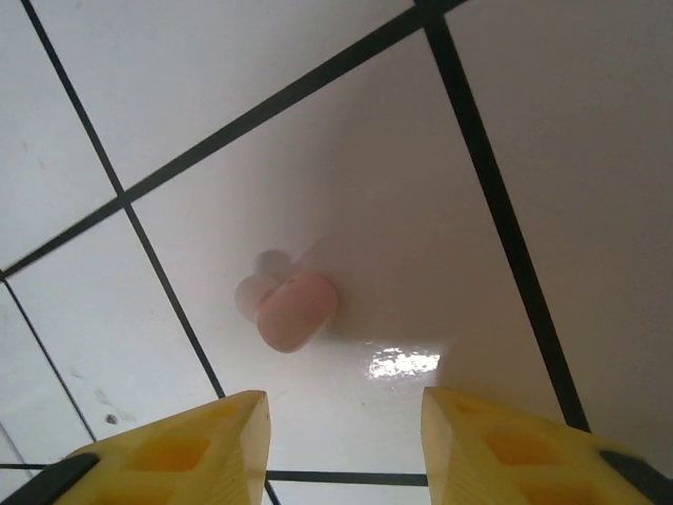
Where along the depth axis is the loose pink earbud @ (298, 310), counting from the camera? 0.093 m, roughly.
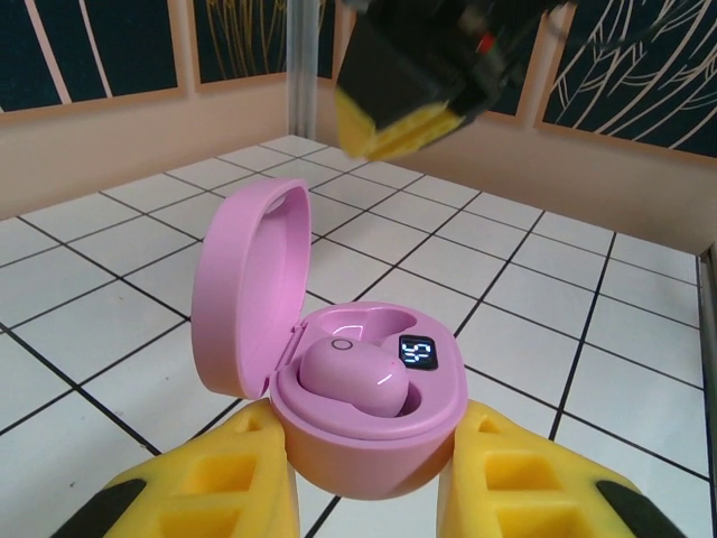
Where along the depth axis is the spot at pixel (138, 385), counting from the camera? 0.325 m, roughly.
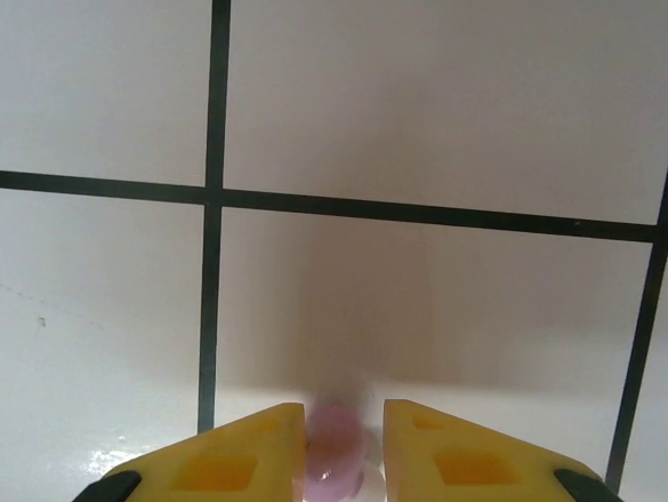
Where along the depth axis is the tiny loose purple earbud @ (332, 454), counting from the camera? 0.099 m, roughly.
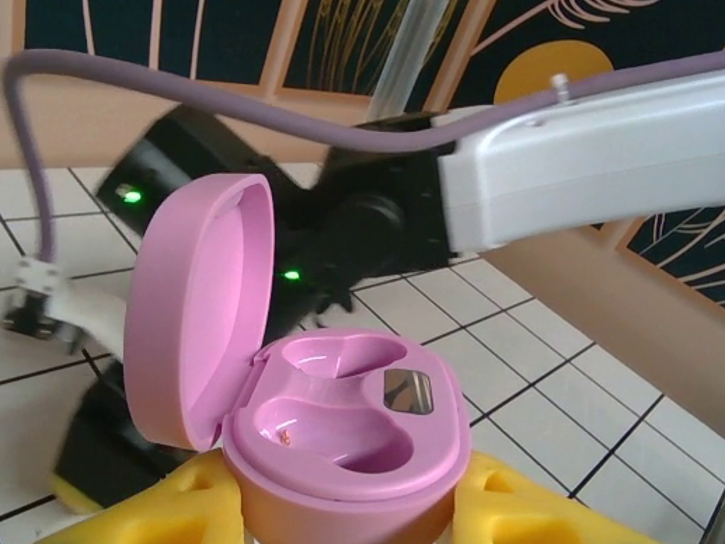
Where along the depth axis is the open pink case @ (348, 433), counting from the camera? 0.089 m, roughly.
